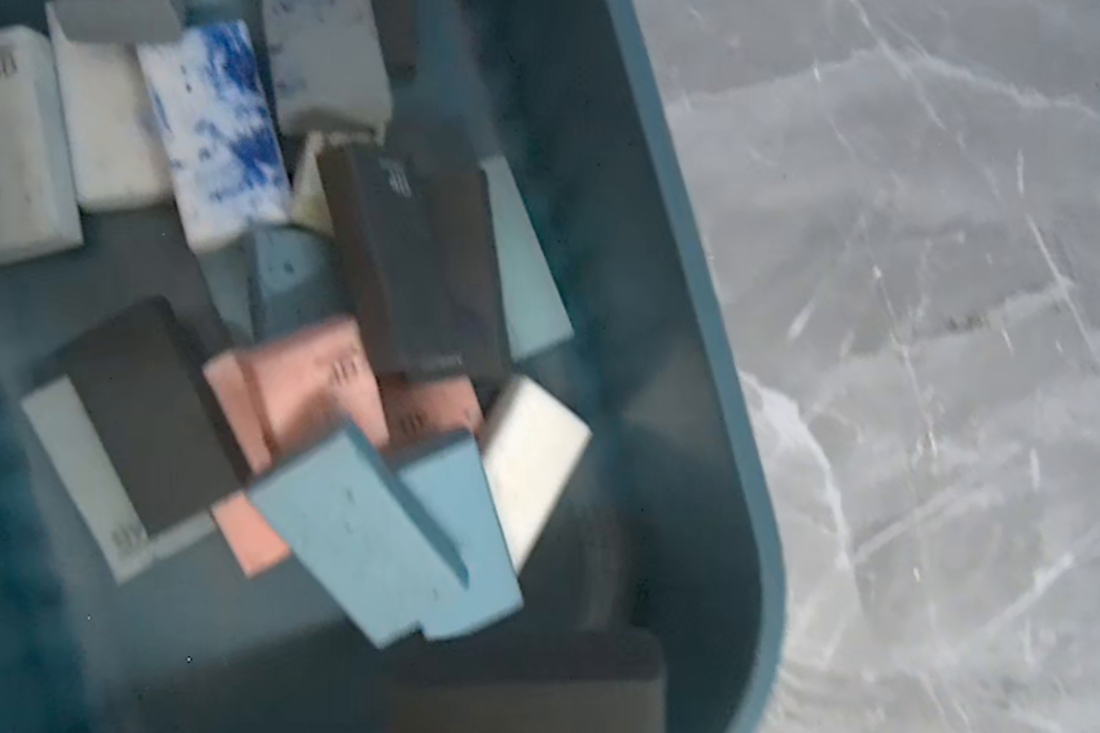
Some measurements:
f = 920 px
If I nudge the dark eraser at (x=136, y=369) away from the light blue eraser at (x=365, y=536), which way does it travel in the photo, left or right?
(A) left (B) right
(A)
If the robot clears objects from left to right in the image, which does it pick first, the dark eraser at (x=136, y=369) or the light blue eraser at (x=365, y=536)?
(A) the light blue eraser (B) the dark eraser
(B)
